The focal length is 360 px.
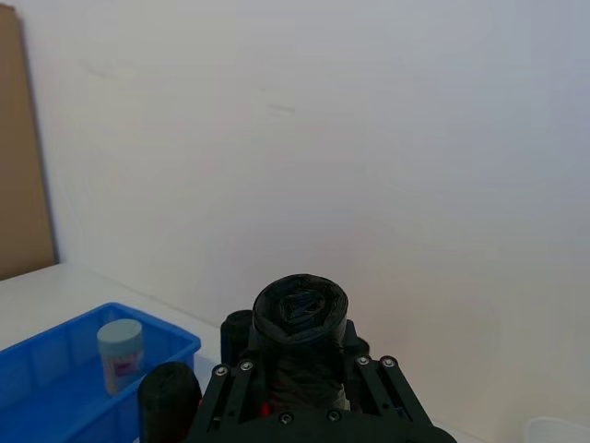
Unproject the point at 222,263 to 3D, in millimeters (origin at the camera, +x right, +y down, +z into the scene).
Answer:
(-109, 64, 558)

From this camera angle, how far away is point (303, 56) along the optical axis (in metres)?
0.41

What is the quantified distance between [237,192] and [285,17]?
0.23 m

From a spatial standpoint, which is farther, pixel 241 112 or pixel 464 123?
pixel 241 112

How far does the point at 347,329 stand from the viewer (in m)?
0.15

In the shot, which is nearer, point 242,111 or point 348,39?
point 348,39

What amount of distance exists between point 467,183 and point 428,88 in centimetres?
10.1

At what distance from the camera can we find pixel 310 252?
1.546 ft

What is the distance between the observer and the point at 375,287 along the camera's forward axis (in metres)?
0.43

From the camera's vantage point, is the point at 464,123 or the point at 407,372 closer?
the point at 464,123

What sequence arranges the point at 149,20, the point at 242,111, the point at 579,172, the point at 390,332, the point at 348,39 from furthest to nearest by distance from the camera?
the point at 149,20 > the point at 242,111 > the point at 390,332 > the point at 348,39 > the point at 579,172

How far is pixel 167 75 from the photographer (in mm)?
520

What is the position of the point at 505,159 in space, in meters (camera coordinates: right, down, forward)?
(0.197, -0.058, 0.334)

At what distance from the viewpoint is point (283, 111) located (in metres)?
0.44

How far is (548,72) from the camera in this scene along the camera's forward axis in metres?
0.30

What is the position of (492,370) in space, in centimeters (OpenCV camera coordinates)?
(21.5, 16.0, 38.7)

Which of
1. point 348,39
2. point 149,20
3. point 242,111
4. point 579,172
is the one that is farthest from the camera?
point 149,20

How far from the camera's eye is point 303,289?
0.15 meters

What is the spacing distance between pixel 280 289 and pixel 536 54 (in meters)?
0.31

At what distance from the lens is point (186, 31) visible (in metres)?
0.48

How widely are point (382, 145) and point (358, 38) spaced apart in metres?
0.11

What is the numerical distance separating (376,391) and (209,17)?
19.08 inches

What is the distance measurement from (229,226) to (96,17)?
1.285 ft
